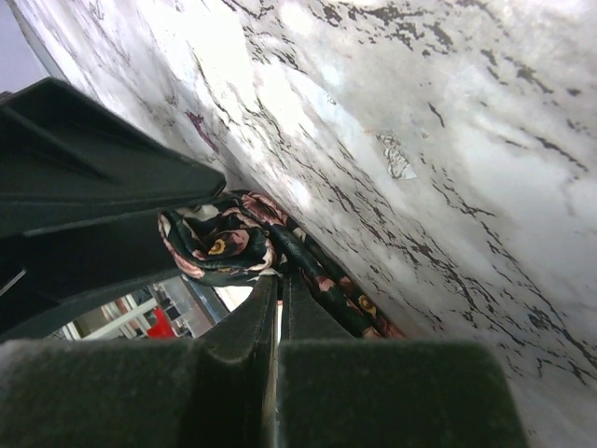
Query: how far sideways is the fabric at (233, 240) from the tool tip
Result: Left 1.8 centimeters
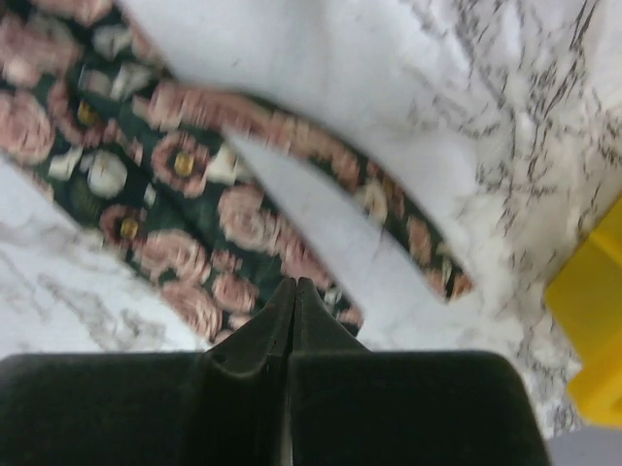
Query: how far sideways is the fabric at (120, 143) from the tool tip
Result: Left 6.6 centimeters
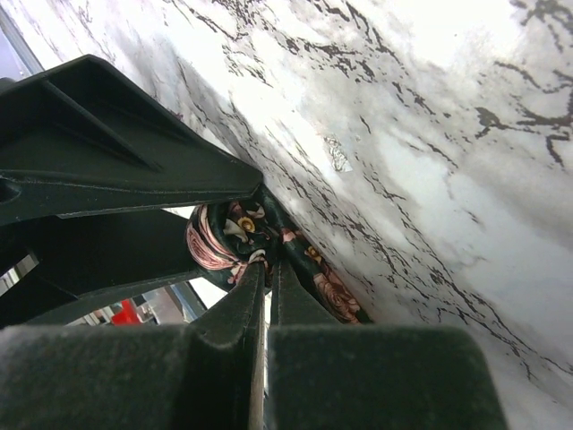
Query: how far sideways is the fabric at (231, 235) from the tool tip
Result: Left 1.6 centimeters
